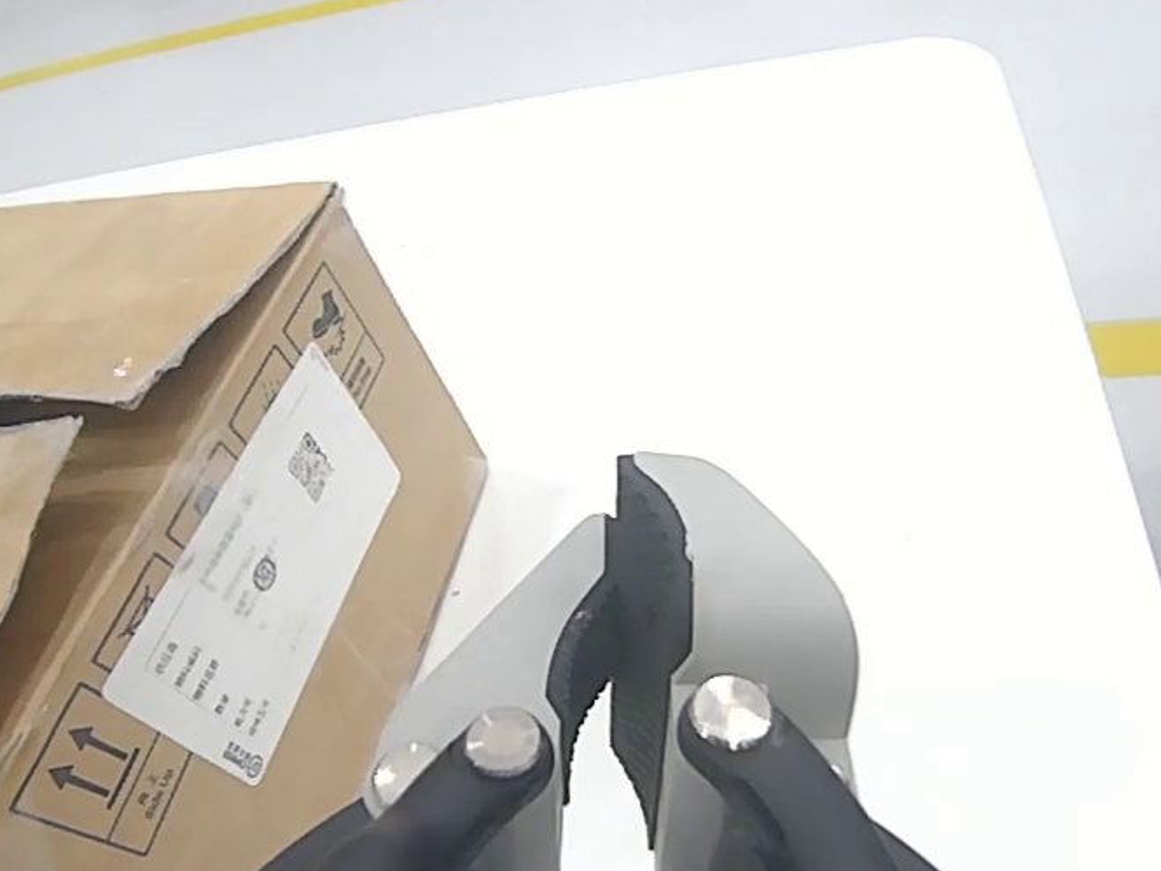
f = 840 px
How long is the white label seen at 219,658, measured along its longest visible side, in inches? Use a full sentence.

The longest side of the white label seen at 219,658 is approximately 5 in.

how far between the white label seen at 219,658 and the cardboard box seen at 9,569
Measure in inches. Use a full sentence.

The estimated distance from the cardboard box seen at 9,569 to the white label seen at 219,658 is 3 in.

